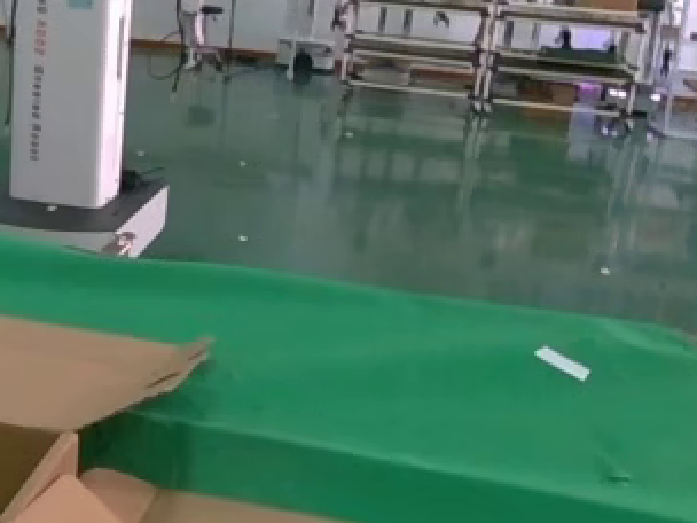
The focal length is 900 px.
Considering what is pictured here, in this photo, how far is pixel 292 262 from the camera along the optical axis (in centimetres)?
315.6

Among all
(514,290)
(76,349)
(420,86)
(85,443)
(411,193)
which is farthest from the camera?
(420,86)

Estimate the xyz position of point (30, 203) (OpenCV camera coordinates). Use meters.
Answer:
(-0.935, -0.170, 2.546)

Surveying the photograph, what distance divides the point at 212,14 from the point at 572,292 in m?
3.964

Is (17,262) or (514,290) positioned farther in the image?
(514,290)

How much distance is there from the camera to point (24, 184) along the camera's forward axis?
8.353 ft

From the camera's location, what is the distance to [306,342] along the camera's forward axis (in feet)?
2.228

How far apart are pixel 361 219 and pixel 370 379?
10.192 feet

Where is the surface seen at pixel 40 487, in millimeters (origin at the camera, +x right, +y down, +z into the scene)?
(-134, 98, 382)

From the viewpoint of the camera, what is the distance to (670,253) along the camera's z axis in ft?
12.374

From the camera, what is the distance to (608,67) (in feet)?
19.634

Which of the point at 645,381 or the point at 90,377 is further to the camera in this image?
the point at 645,381

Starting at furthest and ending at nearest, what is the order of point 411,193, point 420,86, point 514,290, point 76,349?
point 420,86, point 411,193, point 514,290, point 76,349

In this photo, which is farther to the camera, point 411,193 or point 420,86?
point 420,86

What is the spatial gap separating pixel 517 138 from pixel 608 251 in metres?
1.931

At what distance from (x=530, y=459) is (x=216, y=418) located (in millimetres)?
186

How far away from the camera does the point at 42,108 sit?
2452 millimetres

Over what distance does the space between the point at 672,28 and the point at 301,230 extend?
3.592 m

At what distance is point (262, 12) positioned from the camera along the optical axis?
6.475m

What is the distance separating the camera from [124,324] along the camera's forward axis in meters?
0.689

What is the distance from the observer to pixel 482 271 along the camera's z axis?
332.1 centimetres

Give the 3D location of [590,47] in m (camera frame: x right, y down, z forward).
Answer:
(1.566, -1.416, 6.106)

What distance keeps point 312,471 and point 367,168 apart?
3.985 meters
